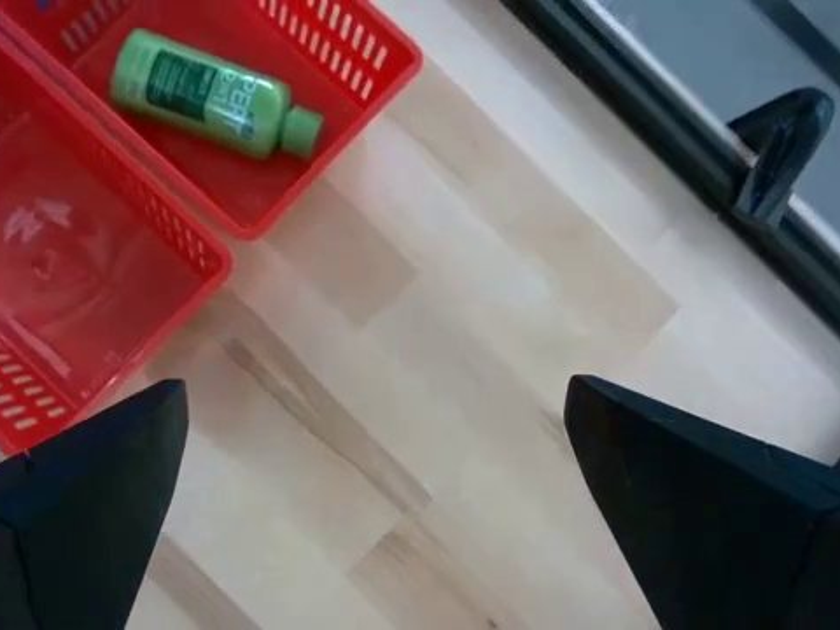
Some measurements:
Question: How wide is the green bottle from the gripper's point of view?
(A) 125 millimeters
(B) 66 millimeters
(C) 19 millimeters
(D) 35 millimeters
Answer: D

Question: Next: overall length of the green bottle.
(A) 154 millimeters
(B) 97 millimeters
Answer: B

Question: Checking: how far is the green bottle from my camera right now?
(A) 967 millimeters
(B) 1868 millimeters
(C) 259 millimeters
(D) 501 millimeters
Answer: C

